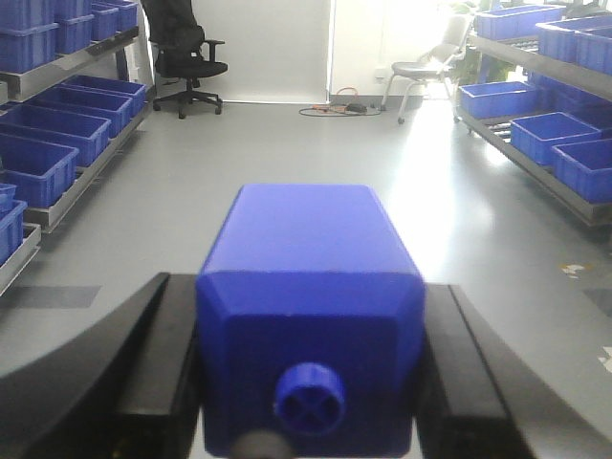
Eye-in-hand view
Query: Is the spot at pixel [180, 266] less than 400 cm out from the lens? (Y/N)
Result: Y.
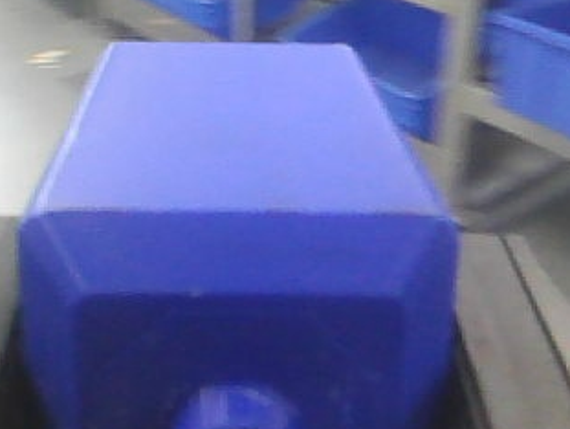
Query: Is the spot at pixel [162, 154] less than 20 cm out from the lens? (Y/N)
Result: Y.
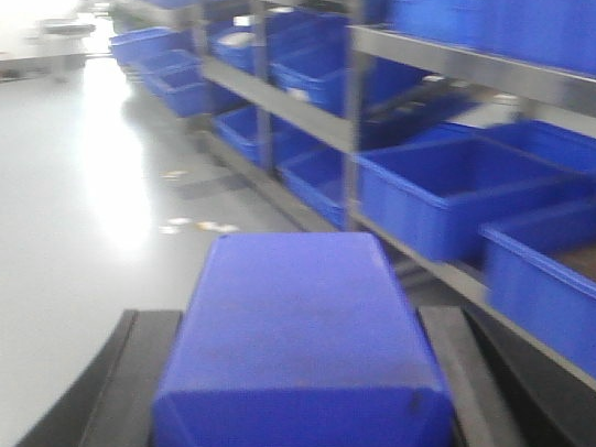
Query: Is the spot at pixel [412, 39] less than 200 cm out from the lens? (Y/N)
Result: Y.
